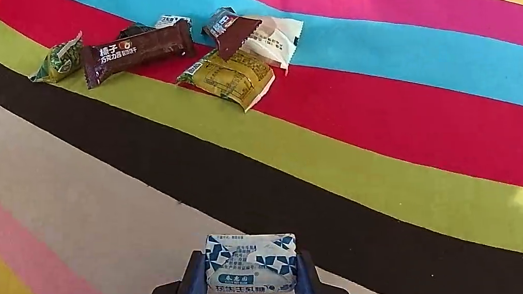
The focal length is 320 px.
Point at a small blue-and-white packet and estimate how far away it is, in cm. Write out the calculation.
Location: (249, 263)
Edge pixels: (250, 235), (250, 293)
Size in the image = 293 - 235 = 58 px
Real size ≈ 2.3 cm
Depth = focal length × real size / size in the image = 320 × 2.3 / 58 = 12.7 cm
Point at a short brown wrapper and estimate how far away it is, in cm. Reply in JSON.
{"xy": [234, 36], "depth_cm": 20.2}
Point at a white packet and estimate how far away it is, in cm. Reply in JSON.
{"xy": [272, 41], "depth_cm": 23.2}
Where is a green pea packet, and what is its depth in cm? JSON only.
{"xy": [58, 61], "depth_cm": 21.1}
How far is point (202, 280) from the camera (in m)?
0.108
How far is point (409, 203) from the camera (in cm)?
15.9
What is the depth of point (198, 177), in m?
0.169
